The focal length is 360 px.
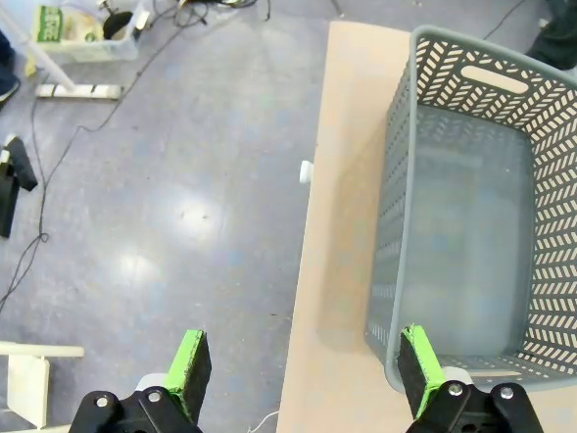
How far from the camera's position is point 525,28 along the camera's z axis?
1434mm

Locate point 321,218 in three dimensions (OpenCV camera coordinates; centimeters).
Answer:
(3.4, 0.2, 36.4)

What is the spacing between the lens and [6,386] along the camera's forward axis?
1.169m

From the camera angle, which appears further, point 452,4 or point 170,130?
point 452,4

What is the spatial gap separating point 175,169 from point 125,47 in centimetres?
61.2

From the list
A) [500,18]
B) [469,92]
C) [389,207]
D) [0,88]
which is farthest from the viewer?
[500,18]

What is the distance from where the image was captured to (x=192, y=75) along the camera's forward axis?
4.453 ft

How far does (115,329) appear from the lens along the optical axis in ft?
3.890

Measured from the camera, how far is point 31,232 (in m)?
1.260

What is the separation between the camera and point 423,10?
142.9 cm

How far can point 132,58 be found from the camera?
4.534 ft

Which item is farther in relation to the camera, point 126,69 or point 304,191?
point 126,69

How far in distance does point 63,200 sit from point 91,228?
20.4cm

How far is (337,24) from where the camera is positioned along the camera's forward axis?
0.412 m

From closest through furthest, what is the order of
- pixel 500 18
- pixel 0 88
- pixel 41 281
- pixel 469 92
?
pixel 469 92 < pixel 41 281 < pixel 0 88 < pixel 500 18

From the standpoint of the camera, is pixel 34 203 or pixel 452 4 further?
pixel 452 4

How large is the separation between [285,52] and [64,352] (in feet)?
4.812

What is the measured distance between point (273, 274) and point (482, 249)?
91.2 cm

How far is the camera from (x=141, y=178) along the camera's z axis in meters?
1.282

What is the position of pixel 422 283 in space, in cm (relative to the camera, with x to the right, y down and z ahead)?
(14.0, 7.0, 35.0)

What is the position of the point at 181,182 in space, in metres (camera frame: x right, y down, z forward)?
(-0.394, -0.126, 1.274)

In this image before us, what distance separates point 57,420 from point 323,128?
5.248 ft

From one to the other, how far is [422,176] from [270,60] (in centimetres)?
117.8
